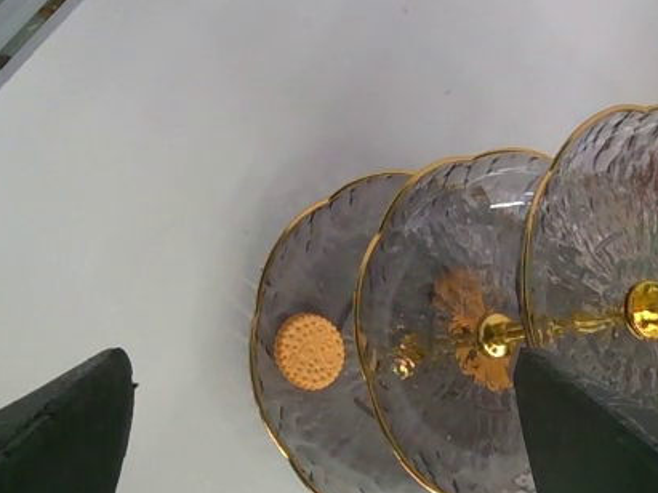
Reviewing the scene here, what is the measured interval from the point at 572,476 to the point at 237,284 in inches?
13.72

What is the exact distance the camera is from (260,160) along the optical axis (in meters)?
0.473

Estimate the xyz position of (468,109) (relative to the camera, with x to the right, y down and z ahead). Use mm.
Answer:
(110, -107, 548)

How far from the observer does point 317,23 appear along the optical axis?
0.516 m

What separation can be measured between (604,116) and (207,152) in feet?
0.902

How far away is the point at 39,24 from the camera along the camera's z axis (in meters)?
0.462

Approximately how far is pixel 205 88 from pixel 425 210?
21.0 cm

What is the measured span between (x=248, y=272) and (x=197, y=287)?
35mm

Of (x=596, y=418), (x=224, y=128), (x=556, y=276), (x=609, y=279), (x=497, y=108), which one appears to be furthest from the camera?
(x=497, y=108)

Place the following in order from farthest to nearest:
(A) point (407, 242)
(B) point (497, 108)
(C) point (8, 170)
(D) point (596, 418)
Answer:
(B) point (497, 108), (C) point (8, 170), (A) point (407, 242), (D) point (596, 418)

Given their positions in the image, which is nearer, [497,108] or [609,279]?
[609,279]

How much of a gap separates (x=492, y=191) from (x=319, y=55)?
0.221 meters

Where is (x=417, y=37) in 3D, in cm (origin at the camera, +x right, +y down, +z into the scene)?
(6.9, -16.3, 54.5)

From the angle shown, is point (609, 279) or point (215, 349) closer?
point (609, 279)

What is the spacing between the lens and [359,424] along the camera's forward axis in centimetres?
44.7

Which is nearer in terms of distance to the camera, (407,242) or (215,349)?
(407,242)

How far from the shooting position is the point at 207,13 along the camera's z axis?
0.485 meters

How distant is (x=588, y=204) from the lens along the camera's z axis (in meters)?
0.253

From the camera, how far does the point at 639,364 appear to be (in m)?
0.265

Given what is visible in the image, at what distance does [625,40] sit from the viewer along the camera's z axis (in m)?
0.630

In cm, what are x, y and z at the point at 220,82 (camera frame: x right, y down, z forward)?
(-7.4, -11.2, 47.6)

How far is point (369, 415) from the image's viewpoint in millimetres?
452

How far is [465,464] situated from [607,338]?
9.0 centimetres
